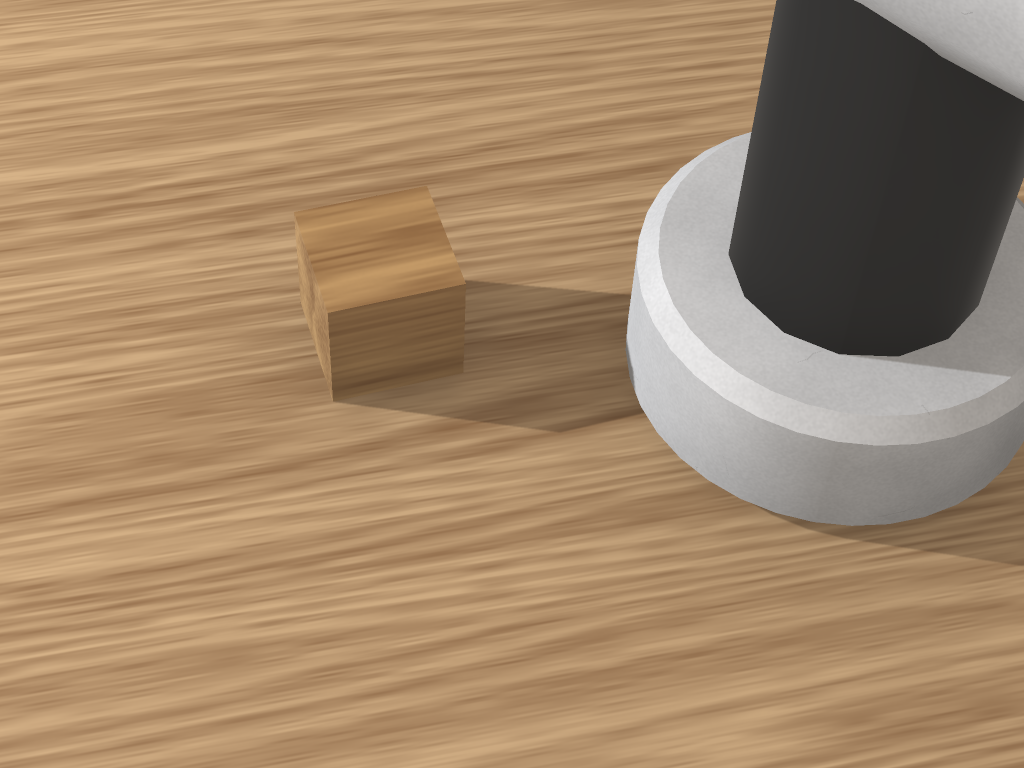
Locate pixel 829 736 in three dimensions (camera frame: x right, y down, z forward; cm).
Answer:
(6.0, 6.6, 35.3)

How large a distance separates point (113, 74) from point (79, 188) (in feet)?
0.128

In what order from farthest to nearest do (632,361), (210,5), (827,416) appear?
(210,5)
(632,361)
(827,416)

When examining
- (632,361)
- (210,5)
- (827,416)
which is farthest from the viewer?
(210,5)

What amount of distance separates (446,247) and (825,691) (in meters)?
0.117

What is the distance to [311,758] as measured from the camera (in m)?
0.346

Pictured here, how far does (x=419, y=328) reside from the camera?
0.388 meters

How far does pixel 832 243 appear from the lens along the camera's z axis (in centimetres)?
34.5

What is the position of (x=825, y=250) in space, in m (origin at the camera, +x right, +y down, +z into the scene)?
(0.058, -0.025, 0.347)

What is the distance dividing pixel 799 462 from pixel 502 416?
2.62 inches

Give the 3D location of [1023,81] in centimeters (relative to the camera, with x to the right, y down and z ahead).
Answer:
(7.8, -4.6, 28.6)

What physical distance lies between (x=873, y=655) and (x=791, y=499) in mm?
35

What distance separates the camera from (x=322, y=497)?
0.382m

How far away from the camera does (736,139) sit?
40.3cm

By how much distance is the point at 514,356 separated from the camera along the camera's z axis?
40.7 cm

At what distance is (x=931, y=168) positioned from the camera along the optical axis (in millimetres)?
326

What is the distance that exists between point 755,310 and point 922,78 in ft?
0.244

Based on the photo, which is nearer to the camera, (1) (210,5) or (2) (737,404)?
(2) (737,404)

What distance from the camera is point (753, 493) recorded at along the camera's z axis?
0.378 m

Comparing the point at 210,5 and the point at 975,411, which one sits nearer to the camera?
the point at 975,411

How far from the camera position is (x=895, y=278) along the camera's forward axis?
0.348 metres

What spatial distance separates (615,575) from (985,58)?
13.3 cm
